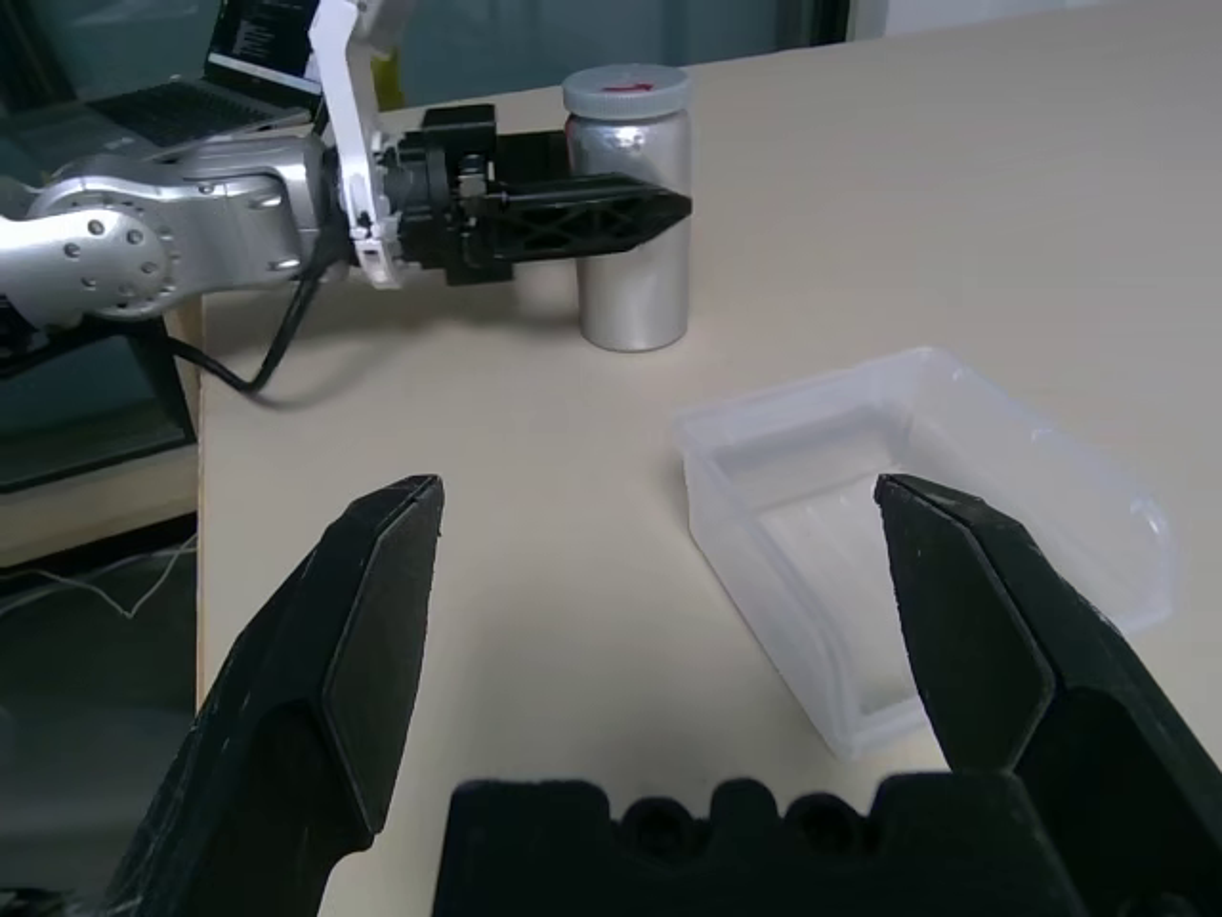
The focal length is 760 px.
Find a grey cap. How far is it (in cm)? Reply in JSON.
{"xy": [621, 90], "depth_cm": 29.8}
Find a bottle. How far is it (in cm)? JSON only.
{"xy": [631, 128], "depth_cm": 30.0}
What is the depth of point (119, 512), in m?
1.41
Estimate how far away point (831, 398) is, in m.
0.26
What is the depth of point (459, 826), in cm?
6.1
